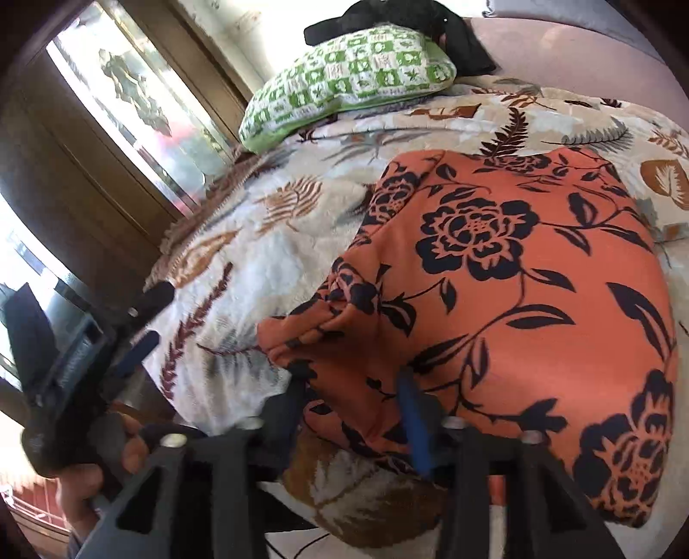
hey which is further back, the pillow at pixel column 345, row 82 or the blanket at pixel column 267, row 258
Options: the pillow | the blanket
the pillow
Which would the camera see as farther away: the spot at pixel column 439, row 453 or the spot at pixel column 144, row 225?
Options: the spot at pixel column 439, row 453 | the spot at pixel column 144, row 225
the spot at pixel column 144, row 225
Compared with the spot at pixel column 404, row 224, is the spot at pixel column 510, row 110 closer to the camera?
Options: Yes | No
No
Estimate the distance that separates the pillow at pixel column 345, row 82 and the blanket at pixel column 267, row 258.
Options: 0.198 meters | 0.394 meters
0.394 meters
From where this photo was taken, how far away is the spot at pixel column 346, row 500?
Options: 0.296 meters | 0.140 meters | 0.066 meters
0.140 meters
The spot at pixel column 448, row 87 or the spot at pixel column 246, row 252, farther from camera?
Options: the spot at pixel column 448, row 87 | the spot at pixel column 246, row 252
the spot at pixel column 448, row 87
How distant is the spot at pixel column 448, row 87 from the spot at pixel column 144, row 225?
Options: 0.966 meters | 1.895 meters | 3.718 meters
0.966 meters
